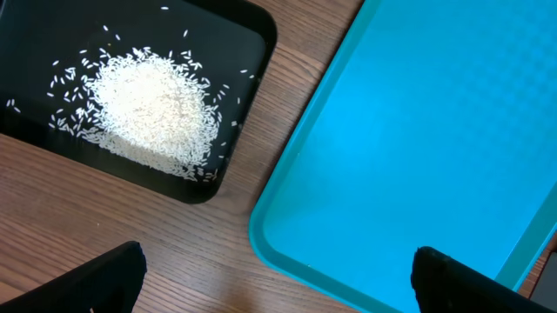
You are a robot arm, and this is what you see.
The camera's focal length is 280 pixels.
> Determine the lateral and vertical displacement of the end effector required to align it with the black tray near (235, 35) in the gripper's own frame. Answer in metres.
The alignment correction needed for the black tray near (235, 35) in the gripper frame is 0.044 metres left and 0.058 metres up.
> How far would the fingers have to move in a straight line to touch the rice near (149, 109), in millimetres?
The gap between the jaw tips and the rice near (149, 109) is about 246 millimetres.
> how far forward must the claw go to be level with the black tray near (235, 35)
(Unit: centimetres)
Counting only the direction the gripper points, the black tray near (235, 35) is ahead of the jaw tips by 23.5 centimetres.
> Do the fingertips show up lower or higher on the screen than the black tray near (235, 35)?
In the 2D image, the fingertips appear lower than the black tray near (235, 35).
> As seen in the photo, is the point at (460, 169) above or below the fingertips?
In the photo, the point at (460, 169) is above the fingertips.
